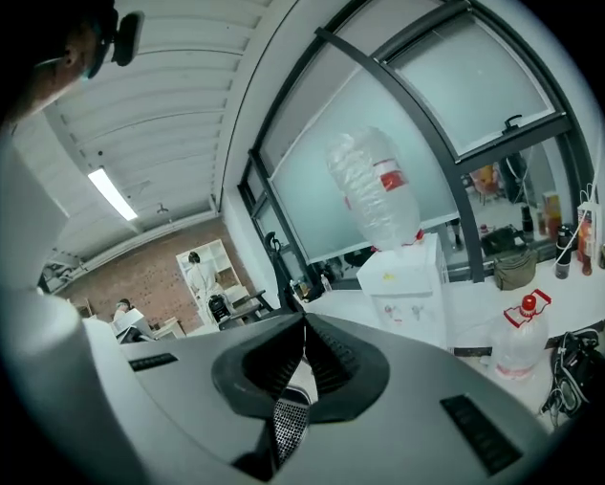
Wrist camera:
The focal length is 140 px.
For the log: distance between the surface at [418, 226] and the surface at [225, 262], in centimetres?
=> 338
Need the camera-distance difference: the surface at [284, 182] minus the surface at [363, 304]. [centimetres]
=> 61
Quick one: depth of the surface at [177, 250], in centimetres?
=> 259
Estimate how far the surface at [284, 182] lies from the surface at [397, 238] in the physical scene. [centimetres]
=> 155
